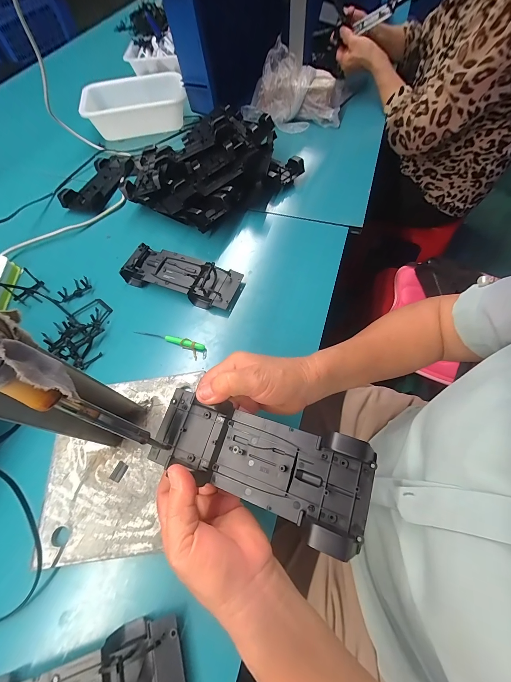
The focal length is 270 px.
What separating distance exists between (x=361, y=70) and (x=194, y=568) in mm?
1041

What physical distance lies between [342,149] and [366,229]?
0.312 meters

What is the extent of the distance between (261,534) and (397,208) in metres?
0.951

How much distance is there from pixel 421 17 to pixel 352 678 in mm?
1634

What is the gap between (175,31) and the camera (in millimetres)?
567

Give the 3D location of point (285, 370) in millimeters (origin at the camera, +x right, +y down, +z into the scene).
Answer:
(29, 28, 265)

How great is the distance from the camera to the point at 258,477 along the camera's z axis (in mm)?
234

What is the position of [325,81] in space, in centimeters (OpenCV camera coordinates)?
(16.9, -62.6, 65.5)

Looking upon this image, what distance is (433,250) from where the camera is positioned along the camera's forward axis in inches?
39.32

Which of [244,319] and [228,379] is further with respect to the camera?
[244,319]

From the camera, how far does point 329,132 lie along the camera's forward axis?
0.675 meters

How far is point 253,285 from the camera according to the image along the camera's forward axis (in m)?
0.444

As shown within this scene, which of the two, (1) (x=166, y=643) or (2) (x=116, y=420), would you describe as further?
(1) (x=166, y=643)

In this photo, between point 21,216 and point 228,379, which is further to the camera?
point 21,216

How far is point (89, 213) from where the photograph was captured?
0.530 meters

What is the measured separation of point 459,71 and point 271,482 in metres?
0.883

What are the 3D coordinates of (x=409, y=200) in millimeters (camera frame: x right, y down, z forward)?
(463, -424, 819)

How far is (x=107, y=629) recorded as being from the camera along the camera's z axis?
26.4 centimetres

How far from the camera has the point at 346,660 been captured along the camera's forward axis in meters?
0.208

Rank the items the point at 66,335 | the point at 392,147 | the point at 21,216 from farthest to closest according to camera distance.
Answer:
the point at 392,147, the point at 21,216, the point at 66,335

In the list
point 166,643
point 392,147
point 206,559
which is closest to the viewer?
point 206,559

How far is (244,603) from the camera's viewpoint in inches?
7.68

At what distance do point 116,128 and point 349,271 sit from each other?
0.919 m
